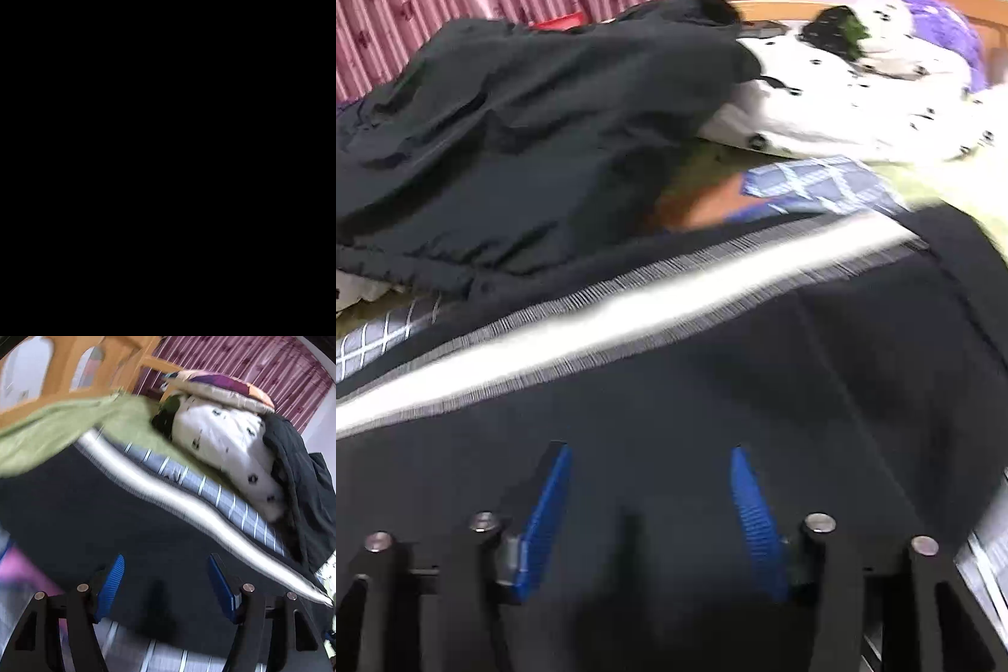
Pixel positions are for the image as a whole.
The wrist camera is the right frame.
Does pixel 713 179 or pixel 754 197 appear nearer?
pixel 754 197

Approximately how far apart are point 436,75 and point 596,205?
0.233 m

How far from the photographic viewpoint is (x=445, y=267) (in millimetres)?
253

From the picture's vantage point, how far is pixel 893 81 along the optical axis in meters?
0.499

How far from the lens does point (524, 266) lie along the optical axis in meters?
0.250

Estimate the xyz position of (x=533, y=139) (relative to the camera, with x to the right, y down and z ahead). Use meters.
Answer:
(-0.103, -0.152, 0.241)

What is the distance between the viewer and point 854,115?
39.6cm

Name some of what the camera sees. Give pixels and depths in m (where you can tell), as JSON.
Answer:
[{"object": "black jacket", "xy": [524, 145], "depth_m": 0.242}, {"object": "white spotted quilt", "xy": [856, 109], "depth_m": 0.407}, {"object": "purple plush", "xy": [940, 24]}]

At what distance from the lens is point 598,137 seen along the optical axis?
24.1 cm

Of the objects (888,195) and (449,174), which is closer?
(449,174)

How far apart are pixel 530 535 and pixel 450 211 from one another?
27.8 centimetres

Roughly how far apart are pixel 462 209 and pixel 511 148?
63mm

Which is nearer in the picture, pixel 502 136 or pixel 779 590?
pixel 779 590

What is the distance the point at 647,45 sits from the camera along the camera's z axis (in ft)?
0.771

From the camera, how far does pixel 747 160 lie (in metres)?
0.415

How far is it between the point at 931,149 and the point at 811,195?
0.302 metres

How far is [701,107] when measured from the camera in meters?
0.276

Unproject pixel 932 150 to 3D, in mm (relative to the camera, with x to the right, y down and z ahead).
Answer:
(383, -275, 393)
